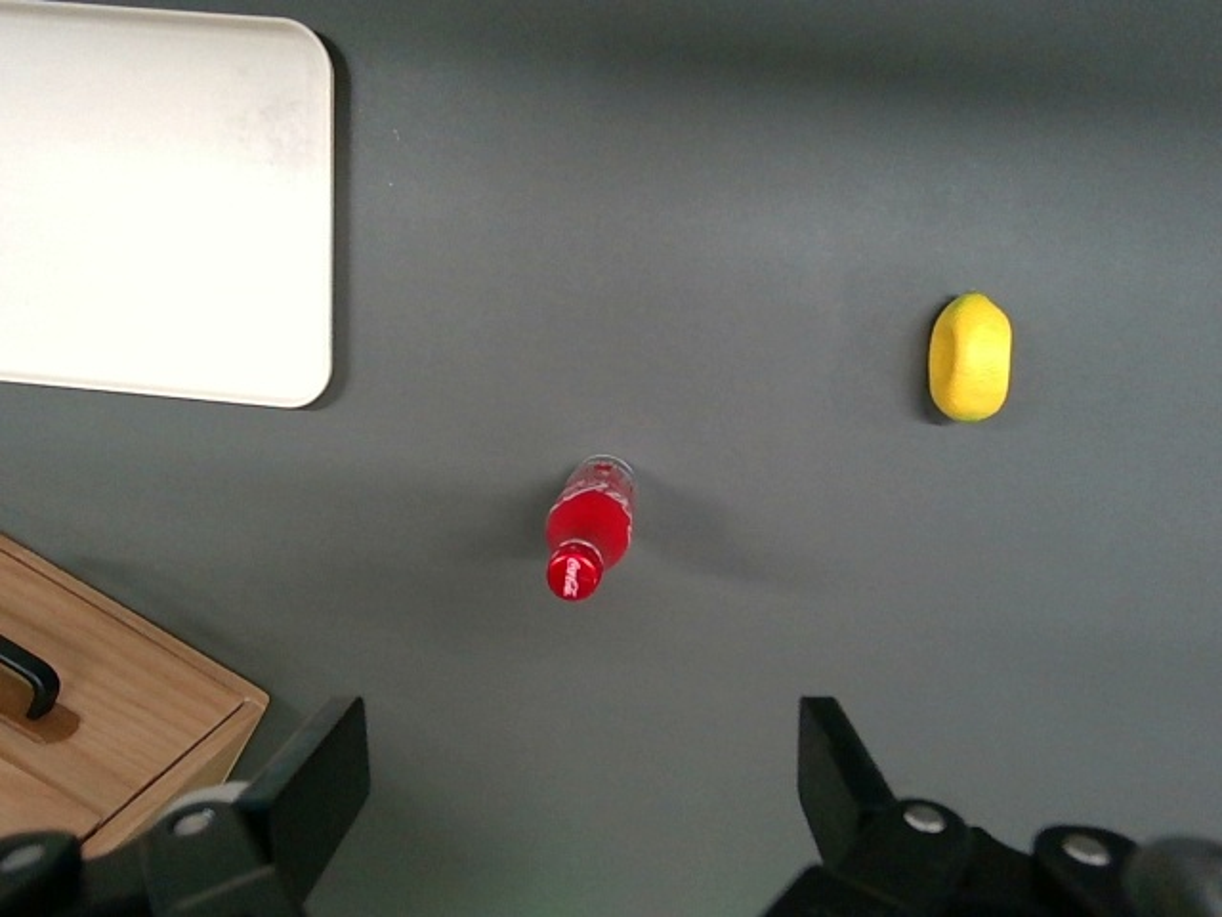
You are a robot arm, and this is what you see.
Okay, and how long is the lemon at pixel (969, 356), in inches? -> 3.5
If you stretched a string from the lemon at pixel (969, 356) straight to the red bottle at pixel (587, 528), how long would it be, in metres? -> 0.281
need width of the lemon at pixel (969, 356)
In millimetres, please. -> 55
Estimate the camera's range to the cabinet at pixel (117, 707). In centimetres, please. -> 52.3
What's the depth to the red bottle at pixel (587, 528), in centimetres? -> 41.7
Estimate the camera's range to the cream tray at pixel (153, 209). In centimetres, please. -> 54.1
